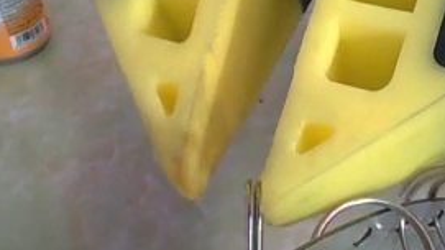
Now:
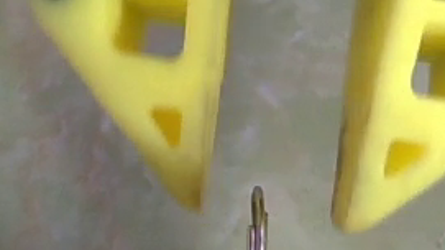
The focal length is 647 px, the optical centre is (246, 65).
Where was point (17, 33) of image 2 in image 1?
[73, 59]
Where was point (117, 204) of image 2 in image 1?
[167, 231]
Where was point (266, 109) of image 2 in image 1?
hidden
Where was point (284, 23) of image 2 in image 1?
hidden
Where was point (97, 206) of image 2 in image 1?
[147, 231]
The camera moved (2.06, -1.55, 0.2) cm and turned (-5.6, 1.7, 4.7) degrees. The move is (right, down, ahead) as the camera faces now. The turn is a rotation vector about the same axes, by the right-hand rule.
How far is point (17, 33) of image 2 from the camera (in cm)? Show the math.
Match in image 1: (73, 59)
Lens distortion: small
Without the rotation = (73, 59) rotated by (5.6, -1.7, -4.7) degrees = (49, 10)
Disparity in x = 49 - 17 = 32 px
Pixels from centre = 49 - 246 = -197 px
Depth = (focal length * move right - pixels from centre * move ahead) / disparity = (647 * 2.06 - (-197) * 0.2) / 32 = (1332.82 - (-39.4)) / 32 = 1372.22 / 32 = 42.9 cm
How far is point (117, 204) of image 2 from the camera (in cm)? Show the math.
Match in image 1: (167, 231)
Lens distortion: small
Without the rotation = (167, 231) rotated by (5.6, -1.7, -4.7) degrees = (160, 172)
Disparity in x = 160 - 117 = 43 px
Pixels from centre = 160 - 246 = -86 px
Depth = (focal length * move right - pixels from centre * move ahead) / disparity = (647 * 2.06 - (-86) * 0.2) / 43 = (1332.82 - (-17.2)) / 43 = 1350.02 / 43 = 31.4 cm
